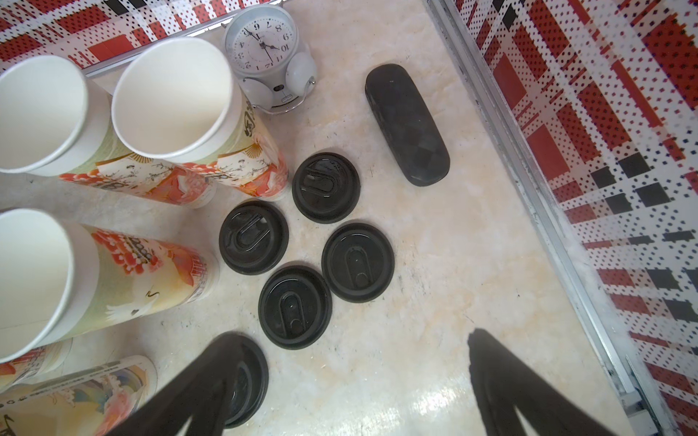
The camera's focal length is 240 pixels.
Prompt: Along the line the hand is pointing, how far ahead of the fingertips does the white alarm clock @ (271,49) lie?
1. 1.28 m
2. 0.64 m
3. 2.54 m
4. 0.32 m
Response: 4

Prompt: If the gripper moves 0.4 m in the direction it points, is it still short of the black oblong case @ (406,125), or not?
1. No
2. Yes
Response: 1

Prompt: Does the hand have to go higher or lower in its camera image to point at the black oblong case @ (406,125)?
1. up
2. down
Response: 1

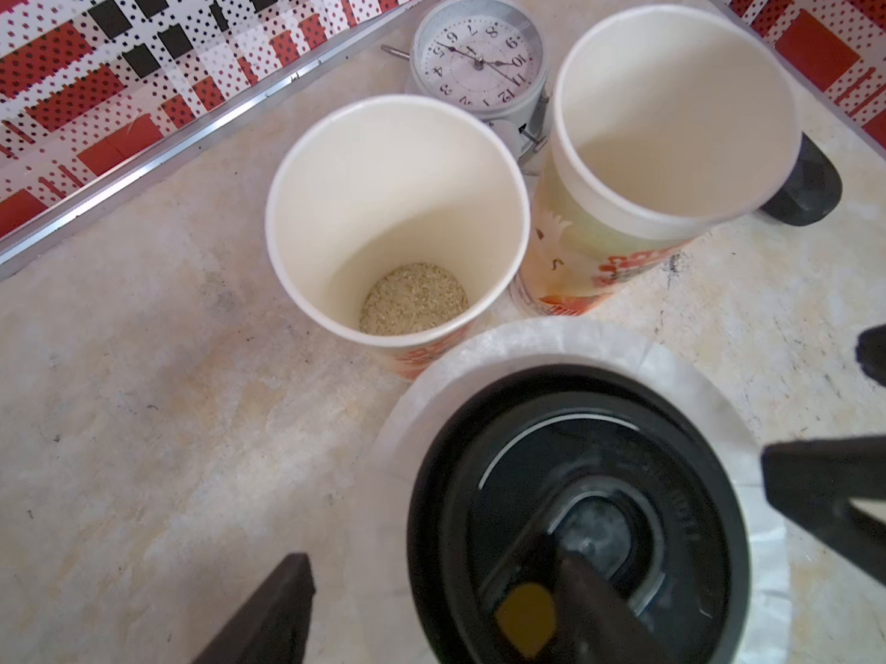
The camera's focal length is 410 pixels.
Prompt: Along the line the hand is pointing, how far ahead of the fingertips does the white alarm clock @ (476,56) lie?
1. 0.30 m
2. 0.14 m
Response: 1

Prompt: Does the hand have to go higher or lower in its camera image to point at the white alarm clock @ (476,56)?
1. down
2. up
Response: 2

